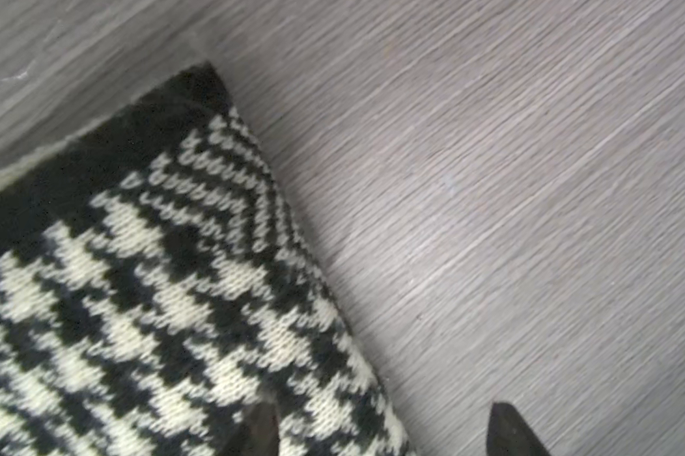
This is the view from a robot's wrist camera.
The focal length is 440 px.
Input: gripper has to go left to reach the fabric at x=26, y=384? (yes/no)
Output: yes
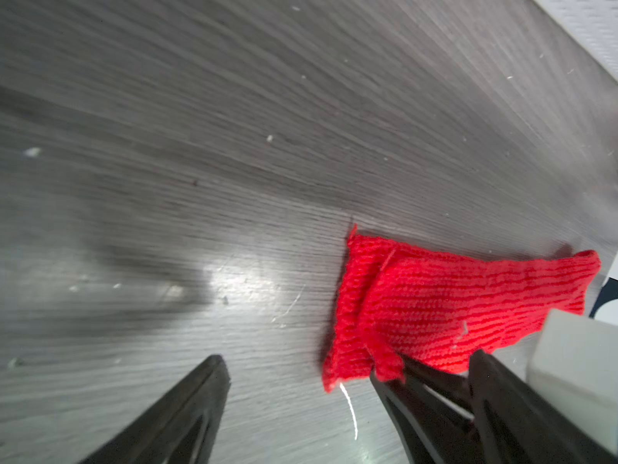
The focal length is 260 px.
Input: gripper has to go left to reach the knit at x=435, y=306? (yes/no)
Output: no
